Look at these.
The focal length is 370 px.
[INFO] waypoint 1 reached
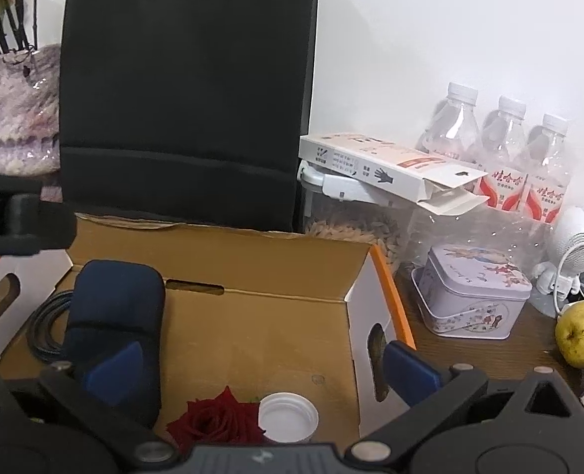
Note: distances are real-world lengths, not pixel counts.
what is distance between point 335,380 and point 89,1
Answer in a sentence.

Point 89,1 lies at a distance from point 335,380 of about 40.6 cm.

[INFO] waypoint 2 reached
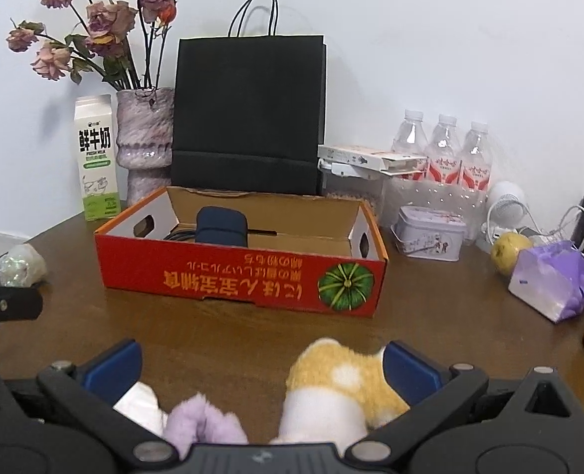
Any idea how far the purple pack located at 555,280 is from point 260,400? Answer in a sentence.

From the purple pack located at 555,280 to point 260,400 it is 40.3 cm.

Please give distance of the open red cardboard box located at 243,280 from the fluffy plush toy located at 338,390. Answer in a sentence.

The open red cardboard box located at 243,280 and the fluffy plush toy located at 338,390 are 19.4 cm apart.

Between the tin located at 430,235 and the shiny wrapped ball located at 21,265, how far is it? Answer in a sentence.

The shiny wrapped ball located at 21,265 and the tin located at 430,235 are 57.5 cm apart.

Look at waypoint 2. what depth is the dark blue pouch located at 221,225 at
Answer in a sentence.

By my estimate, the dark blue pouch located at 221,225 is 48.8 cm from the camera.

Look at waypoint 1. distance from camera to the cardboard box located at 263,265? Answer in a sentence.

The z-distance from the camera to the cardboard box located at 263,265 is 34.0 cm.

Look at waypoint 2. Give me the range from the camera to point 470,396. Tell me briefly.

Measured from the camera, point 470,396 is 7.1 cm away.

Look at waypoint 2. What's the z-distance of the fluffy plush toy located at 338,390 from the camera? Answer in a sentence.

The distance from the camera to the fluffy plush toy located at 338,390 is 22.1 cm.

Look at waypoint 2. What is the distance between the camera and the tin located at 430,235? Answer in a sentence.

By my estimate, the tin located at 430,235 is 55.1 cm from the camera.

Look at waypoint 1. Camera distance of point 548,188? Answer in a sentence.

Relative to the camera, point 548,188 sits at a depth of 34.3 cm.

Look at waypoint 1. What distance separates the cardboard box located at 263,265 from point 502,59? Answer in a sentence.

Going straight from the cardboard box located at 263,265 to point 502,59 covers 35.0 cm.

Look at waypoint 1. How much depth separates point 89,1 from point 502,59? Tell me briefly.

The extra depth of point 502,59 over point 89,1 is 7.2 cm.

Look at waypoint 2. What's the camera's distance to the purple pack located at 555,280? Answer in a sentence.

The estimated depth of the purple pack located at 555,280 from the camera is 39.9 cm.

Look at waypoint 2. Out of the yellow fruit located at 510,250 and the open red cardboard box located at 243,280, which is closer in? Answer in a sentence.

Of the two, the yellow fruit located at 510,250 and the open red cardboard box located at 243,280, the one nearest the camera is the open red cardboard box.

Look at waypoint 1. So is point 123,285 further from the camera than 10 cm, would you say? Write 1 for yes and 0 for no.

1

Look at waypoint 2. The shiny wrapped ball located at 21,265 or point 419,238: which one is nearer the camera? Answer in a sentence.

The nearer to the camera, of the shiny wrapped ball located at 21,265 and point 419,238, is the shiny wrapped ball located at 21,265.

